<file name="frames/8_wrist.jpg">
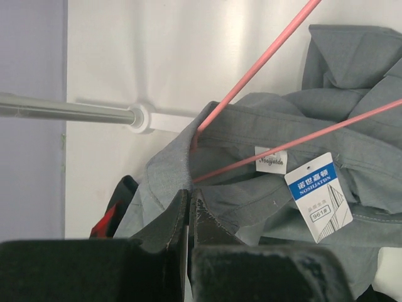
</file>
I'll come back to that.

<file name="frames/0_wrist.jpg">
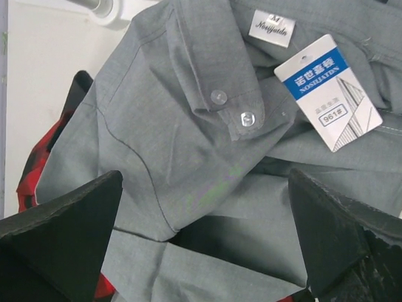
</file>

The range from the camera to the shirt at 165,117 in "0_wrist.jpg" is 247 mm.
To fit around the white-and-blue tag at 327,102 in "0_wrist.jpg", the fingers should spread 49 mm.
